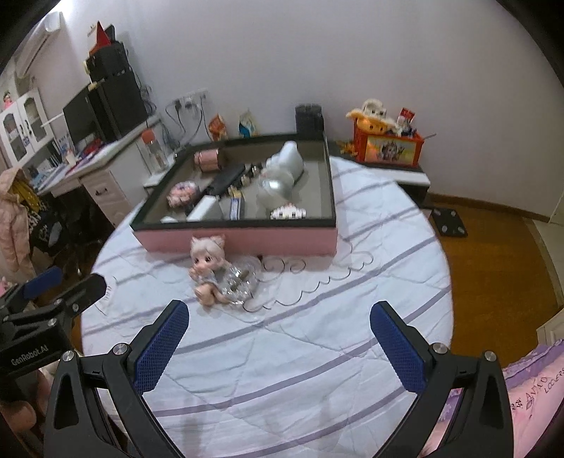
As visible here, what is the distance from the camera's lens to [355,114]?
78.6 cm

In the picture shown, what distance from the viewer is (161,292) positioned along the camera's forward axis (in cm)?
24.8

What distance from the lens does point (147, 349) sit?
0.066 metres

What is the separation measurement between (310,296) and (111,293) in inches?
11.35

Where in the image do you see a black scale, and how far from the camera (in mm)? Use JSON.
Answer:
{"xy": [449, 220], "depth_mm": 1121}

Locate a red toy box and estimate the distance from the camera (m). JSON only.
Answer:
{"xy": [387, 146], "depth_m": 0.837}

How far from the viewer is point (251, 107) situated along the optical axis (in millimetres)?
1013

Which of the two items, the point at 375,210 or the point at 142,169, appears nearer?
the point at 375,210

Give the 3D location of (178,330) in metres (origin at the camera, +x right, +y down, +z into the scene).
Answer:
(-0.049, 0.044, 0.094)

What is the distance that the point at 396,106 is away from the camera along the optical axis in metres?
0.861

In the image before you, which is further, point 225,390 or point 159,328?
point 225,390

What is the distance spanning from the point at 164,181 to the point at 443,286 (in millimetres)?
451

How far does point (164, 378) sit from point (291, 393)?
5.34 inches

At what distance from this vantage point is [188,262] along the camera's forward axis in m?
0.276

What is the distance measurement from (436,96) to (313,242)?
4.040ft

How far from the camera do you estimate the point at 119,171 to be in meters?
0.836

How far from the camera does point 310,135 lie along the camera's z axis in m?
0.365

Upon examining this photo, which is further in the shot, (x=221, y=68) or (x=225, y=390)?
(x=221, y=68)

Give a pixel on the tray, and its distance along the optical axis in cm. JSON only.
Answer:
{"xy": [240, 239], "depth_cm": 25.1}

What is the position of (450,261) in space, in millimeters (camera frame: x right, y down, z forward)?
(990, 115, 951)
